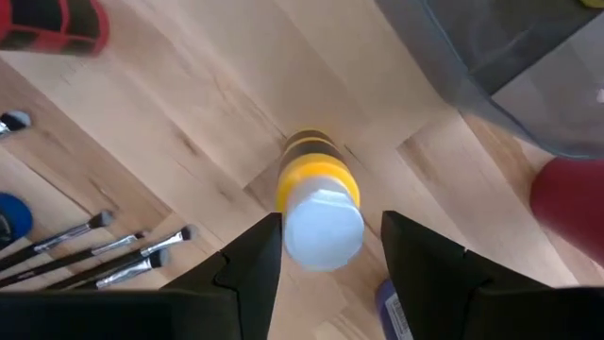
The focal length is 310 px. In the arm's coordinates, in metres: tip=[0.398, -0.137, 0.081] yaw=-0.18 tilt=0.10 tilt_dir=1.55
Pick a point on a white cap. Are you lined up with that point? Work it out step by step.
White cap: pixel (321, 222)
Where the gripper would land: (338, 222)
Error right in the image ≈ -0.006 m
Error up in the image ≈ 0.005 m
Image right, in the arm's axes = (cos(yaw), sin(yaw)) = (cos(-0.18), sin(-0.18)) = (0.984, -0.179)
Image up, in the arm's axes = (-sin(yaw), cos(yaw)) = (0.179, 0.984)
Move = error right × image right + error up × image up = -0.006 × (0.984, -0.179) + 0.005 × (0.179, 0.984) = (-0.005, 0.006) m
Goal = tip + move = (0.398, -0.137) + (-0.005, 0.006) = (0.393, -0.131) m
Length of the move = √((-0.005)² + 0.006²) = 0.008 m
Lined up (within 0.02 m)? 0.008 < 0.02, so yes
